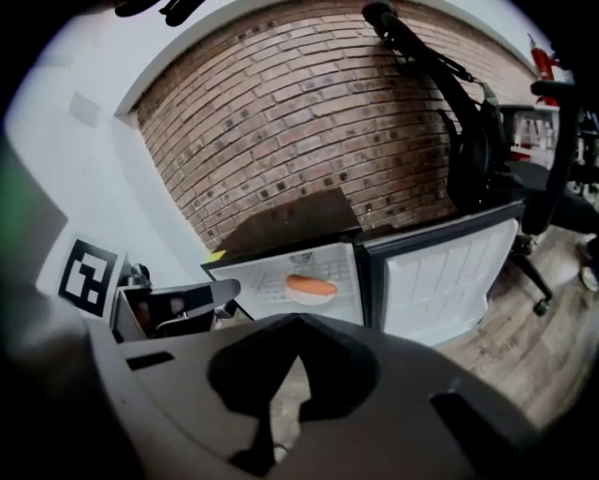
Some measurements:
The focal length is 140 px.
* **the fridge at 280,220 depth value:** 41 cm
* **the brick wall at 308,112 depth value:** 45 cm
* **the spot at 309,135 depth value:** 50 cm
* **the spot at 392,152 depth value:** 50 cm
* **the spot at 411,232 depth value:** 16 cm
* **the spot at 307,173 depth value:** 58 cm
